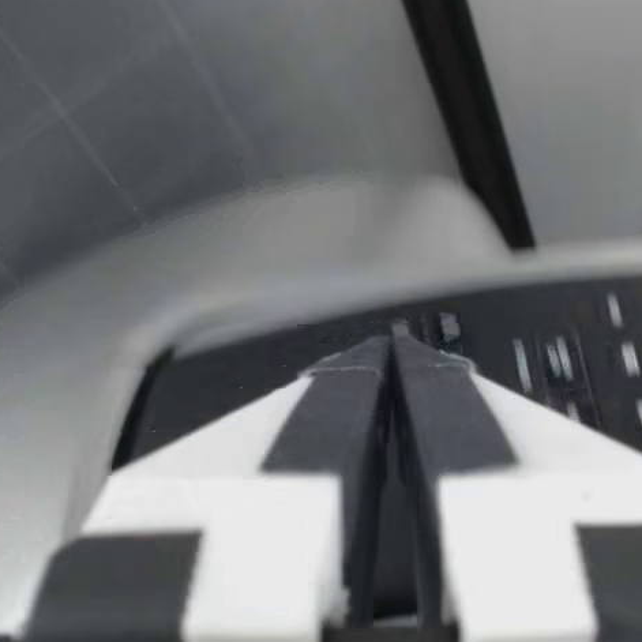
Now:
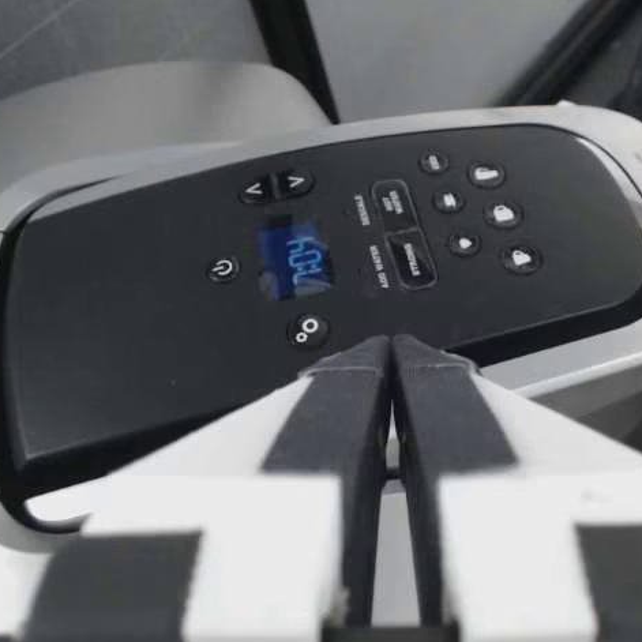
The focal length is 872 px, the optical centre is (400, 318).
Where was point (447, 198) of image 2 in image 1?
[627, 351]
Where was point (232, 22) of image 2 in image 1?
[414, 119]
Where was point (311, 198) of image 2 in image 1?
[465, 345]
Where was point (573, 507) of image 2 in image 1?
on the gripper
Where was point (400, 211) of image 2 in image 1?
[567, 368]
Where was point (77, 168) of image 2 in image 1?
[227, 295]
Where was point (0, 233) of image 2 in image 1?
[142, 367]
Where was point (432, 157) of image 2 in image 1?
[612, 301]
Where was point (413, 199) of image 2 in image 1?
[584, 352]
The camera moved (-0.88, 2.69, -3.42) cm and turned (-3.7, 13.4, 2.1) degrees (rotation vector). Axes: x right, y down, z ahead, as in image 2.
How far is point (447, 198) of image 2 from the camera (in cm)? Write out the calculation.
In image 1: (627, 351)
Lens distortion: small
Corrected for the turn = (627, 351) rotated by (3.7, -13.4, -2.1) degrees = (418, 290)
Disparity in y = 290 − 198 = 92 px
Pixels from centre = 290 − 318 = -28 px
Depth = (focal length × move down − pixels from centre × move ahead) ÷ disparity = (872 × 2.69 − (-28) × (-3.42)) ÷ 92 = (2345.68 − 95.76) ÷ 92 = 2249.92 ÷ 92 = 24.5 cm
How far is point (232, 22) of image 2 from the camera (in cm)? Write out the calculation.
In image 1: (414, 119)
Lens distortion: small
Corrected for the turn = (414, 119) rotated by (3.7, -13.4, -2.1) degrees = (197, 56)
Disparity in x = 197 − 232 = -35 px
Pixels from centre = 197 − 400 = -203 px
Depth = (focal length × move right − pixels from centre × move ahead) ÷ disparity = (872 × (-0.88) − (-203) × (-3.42)) ÷ (-35) = (-767.36 − 694.26) ÷ (-35) = -1461.62 ÷ (-35) = 41.8 cm
